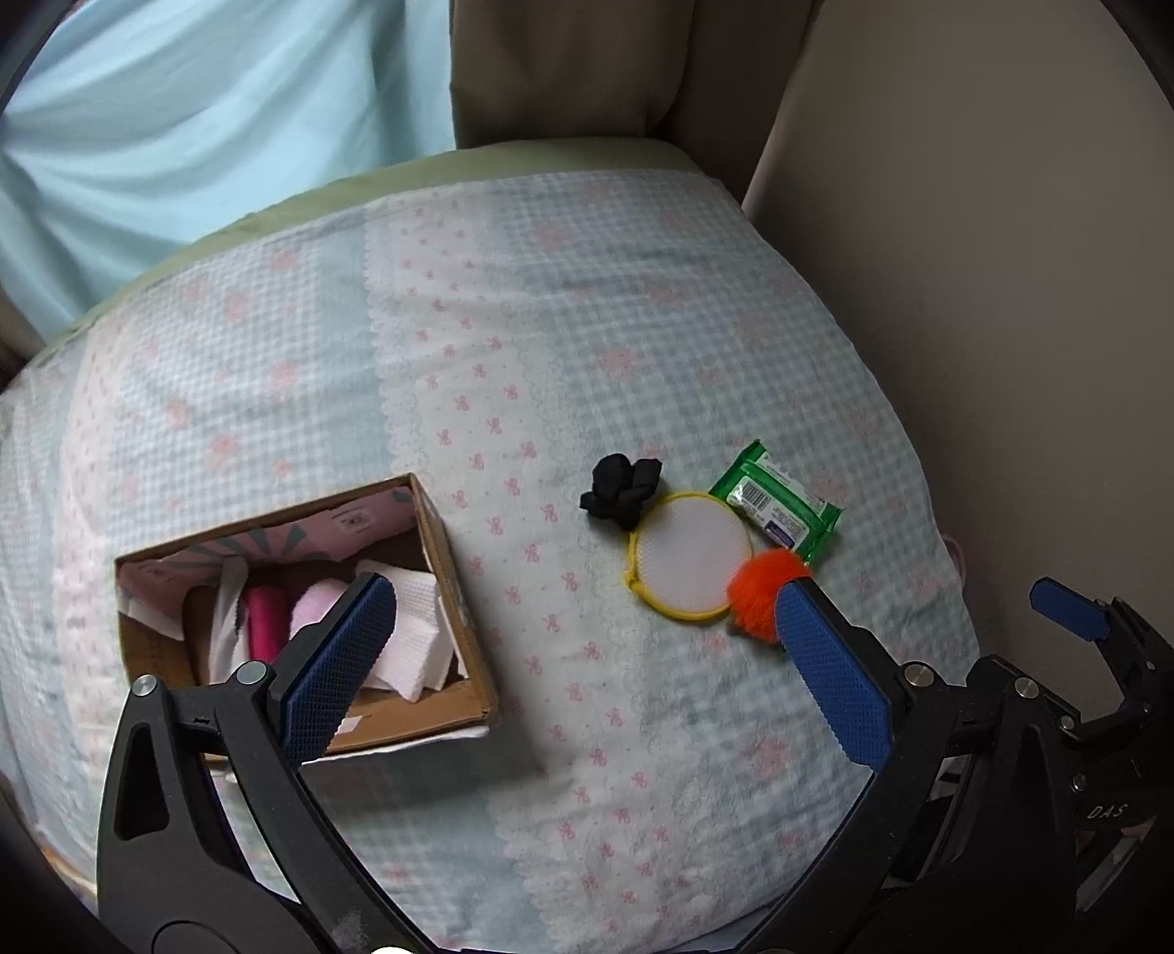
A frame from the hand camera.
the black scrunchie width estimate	2.1 inches
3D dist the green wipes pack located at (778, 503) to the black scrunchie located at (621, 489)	5.6 inches
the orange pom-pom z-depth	12.4 inches
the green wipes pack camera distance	14.6 inches
